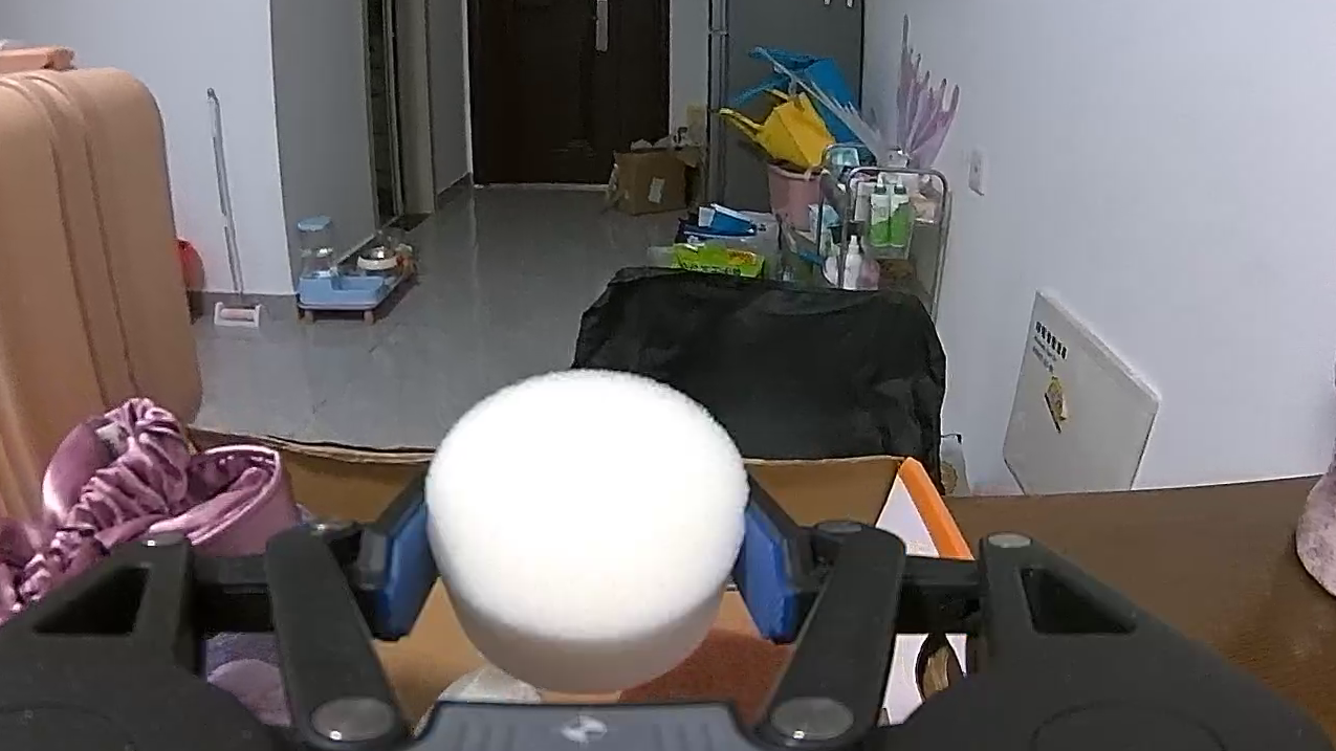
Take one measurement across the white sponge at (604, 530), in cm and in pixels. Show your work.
Real size ≈ 4.6 cm
Opposite edges: (429, 539), (744, 523)
Size in the image = √((744 - 429)² + (539 - 523)²) = 315 px
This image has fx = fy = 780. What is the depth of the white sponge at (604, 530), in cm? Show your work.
Depth = focal length × real size / size in the image = 780 × 4.6 / 315 = 11.4 cm
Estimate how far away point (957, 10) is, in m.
1.57
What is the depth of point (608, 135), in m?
4.59
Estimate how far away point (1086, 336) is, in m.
0.98
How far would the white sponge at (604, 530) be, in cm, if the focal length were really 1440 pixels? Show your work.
Depth = focal length × real size / size in the image = 1440 × 4.6 / 315 = 21.0 cm
